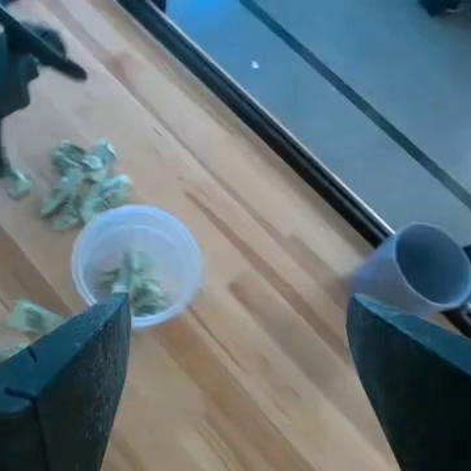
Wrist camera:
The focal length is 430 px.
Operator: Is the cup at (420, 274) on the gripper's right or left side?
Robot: Right.
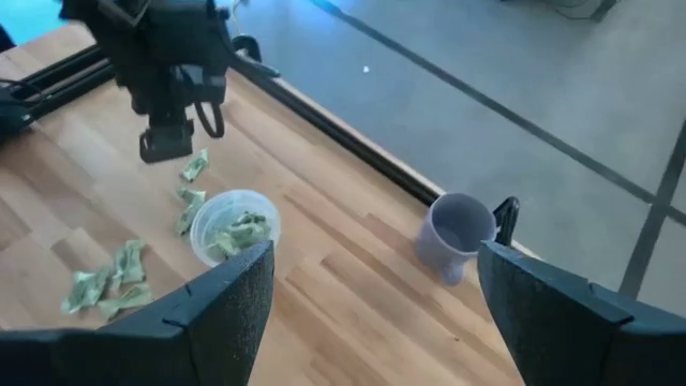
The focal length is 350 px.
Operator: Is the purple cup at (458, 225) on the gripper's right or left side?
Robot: Right.
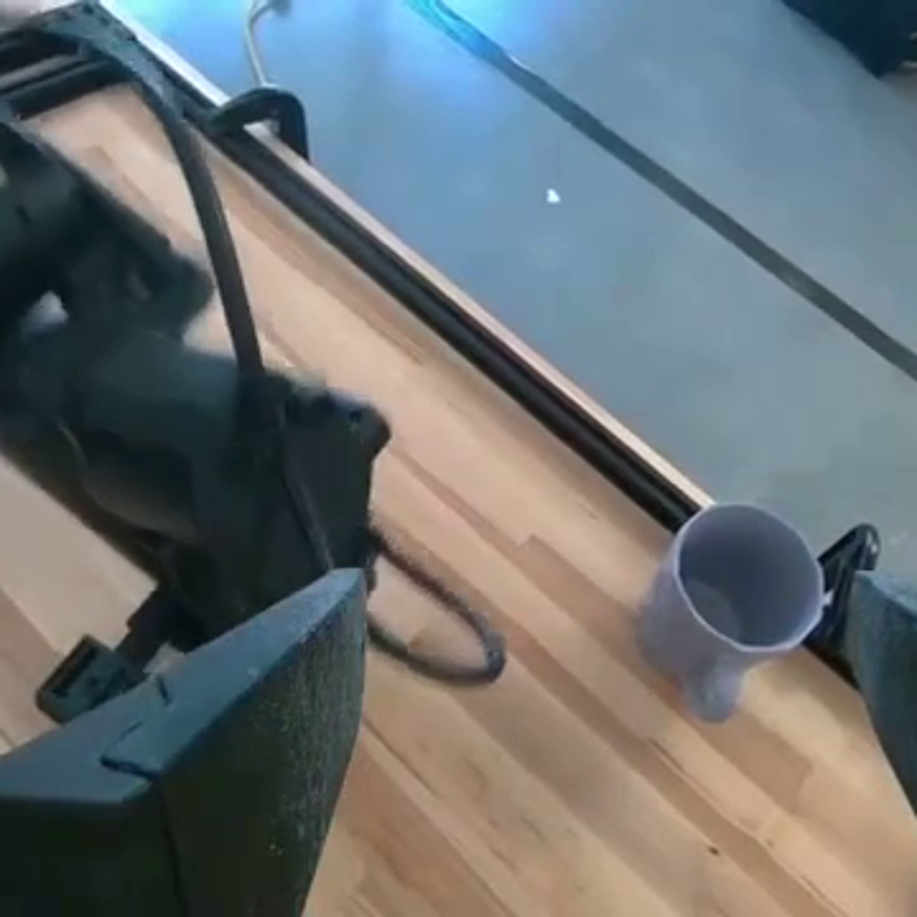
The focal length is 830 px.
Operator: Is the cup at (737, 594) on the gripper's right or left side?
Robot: Right.
